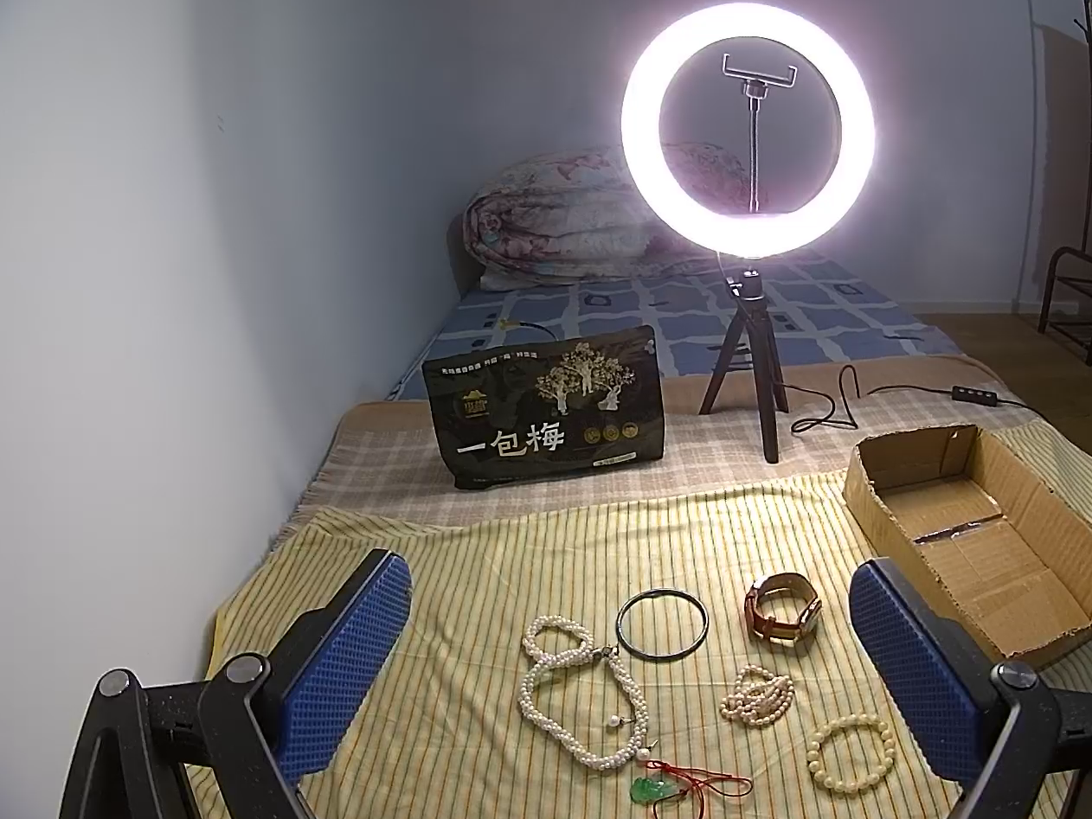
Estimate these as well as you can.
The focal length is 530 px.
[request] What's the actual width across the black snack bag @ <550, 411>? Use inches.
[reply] Approximately 5.7 in.
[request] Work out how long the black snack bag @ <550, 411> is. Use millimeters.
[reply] Approximately 240 mm.
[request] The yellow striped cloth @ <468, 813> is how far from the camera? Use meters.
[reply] Approximately 0.249 m.
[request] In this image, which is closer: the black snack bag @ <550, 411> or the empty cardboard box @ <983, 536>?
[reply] The empty cardboard box.
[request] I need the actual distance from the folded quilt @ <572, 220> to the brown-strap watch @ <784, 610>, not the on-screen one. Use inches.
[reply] Approximately 42.1 in.
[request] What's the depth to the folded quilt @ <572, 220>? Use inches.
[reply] Approximately 48.4 in.
